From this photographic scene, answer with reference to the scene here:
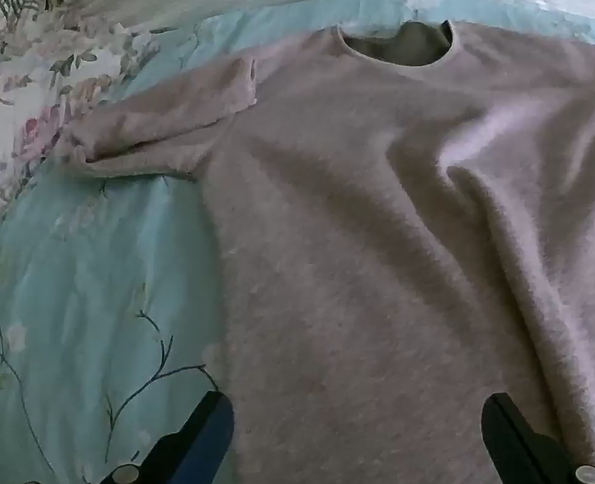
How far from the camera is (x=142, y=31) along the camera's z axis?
1.957 ft

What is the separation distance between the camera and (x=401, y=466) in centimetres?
16.0

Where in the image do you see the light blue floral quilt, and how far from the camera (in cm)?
(75,300), 28.2 cm

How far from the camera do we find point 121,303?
0.268 metres

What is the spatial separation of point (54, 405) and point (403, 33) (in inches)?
20.94

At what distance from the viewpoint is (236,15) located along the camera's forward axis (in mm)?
564

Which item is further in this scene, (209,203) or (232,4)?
(232,4)

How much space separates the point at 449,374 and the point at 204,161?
0.938ft

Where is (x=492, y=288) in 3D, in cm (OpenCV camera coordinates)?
(11.4, 2.6, 20.3)

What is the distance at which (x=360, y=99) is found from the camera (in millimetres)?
360

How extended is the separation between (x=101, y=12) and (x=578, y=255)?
0.818 meters

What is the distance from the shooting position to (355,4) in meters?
0.512

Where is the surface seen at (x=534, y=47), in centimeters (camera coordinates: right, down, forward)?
(29.7, -27.5, 39.2)

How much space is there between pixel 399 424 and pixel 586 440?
0.325 feet

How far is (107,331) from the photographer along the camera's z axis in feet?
0.832

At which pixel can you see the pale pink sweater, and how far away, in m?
(365, 281), 0.229 m

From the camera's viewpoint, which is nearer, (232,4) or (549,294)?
(549,294)

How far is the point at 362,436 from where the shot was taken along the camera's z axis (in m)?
0.173
